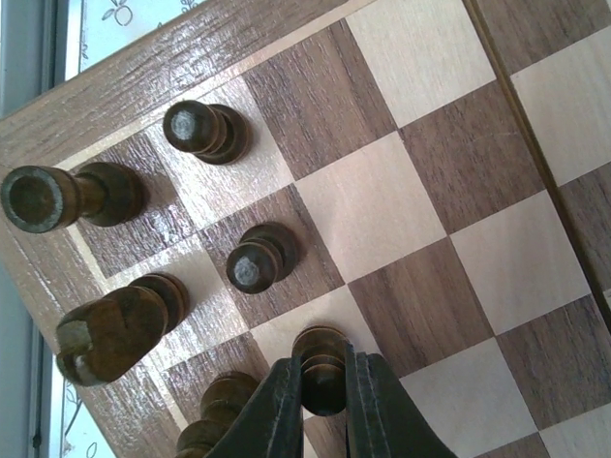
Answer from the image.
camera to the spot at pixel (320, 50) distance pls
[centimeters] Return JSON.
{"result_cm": 10.5}

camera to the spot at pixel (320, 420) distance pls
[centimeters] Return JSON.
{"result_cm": 6.4}

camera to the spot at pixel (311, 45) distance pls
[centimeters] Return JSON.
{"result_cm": 10.5}

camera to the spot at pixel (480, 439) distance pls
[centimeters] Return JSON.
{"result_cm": 11.4}

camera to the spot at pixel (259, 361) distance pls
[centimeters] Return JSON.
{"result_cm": 11.7}

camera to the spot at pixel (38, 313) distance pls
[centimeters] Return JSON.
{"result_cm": 12.2}

